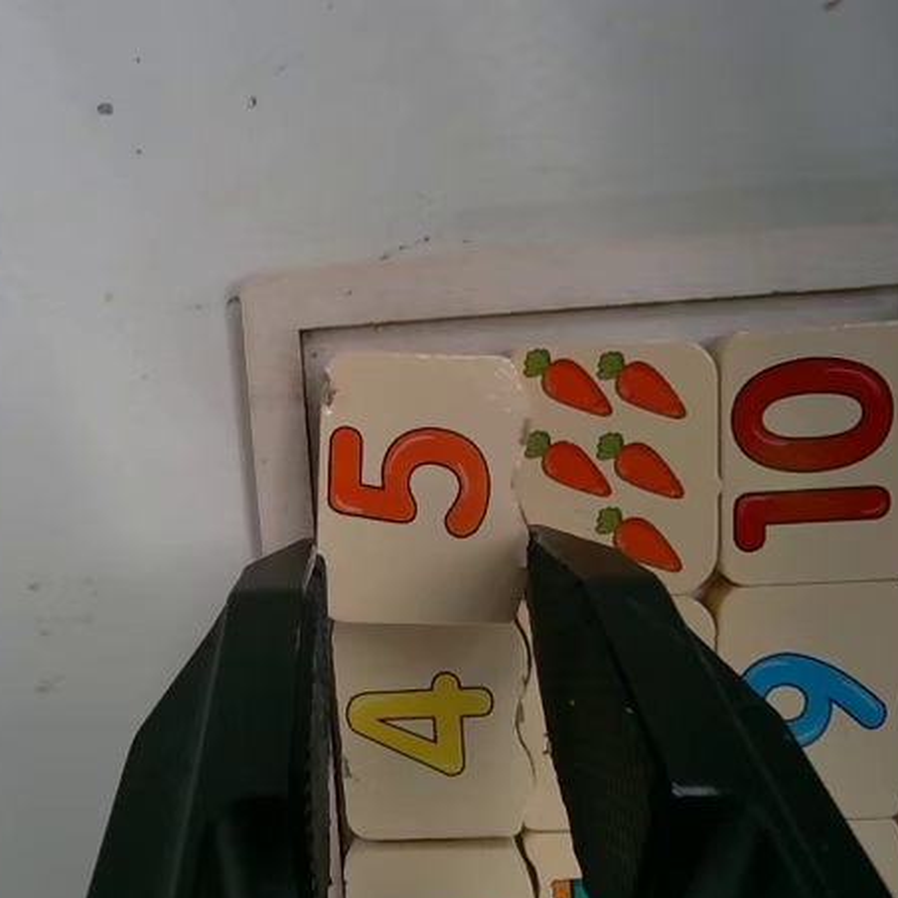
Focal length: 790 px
### Compared with the right side of the image, does the left side show less or more of the puzzle board seen at x=690, y=398?
A: more
B: less
B

### Which vertical line of a 3x3 composition grid lies closer to the puzzle board seen at x=690, y=398: left or right?
A: left
B: right
B

### A graduated filter darkens the photo progressively toward its bottom edge. Which of the yellow digit or the number tile seen at x=420, y=525 gets darkened more?
A: the number tile
B: the yellow digit
B

